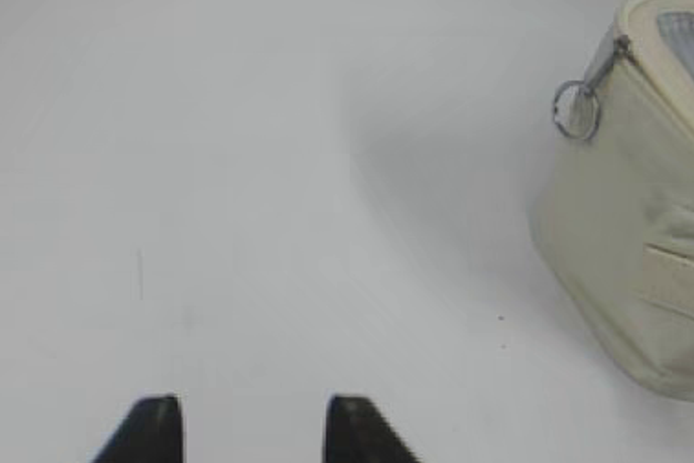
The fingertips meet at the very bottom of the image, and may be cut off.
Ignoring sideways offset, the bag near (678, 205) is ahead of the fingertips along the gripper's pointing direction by 0.256 m.
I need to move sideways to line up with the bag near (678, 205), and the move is 0.180 m to the right.
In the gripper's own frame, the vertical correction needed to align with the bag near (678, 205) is 0.056 m down.
